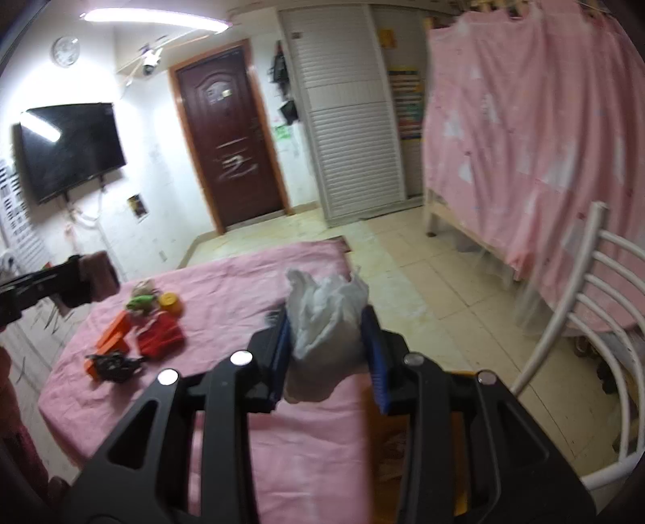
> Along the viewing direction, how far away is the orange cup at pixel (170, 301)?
0.31 meters
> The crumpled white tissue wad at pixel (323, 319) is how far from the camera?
0.10 meters
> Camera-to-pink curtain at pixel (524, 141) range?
0.76 meters
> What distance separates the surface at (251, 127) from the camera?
2.31 meters
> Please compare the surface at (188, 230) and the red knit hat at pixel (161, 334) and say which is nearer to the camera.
the red knit hat at pixel (161, 334)
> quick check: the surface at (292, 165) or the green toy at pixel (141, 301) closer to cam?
the green toy at pixel (141, 301)
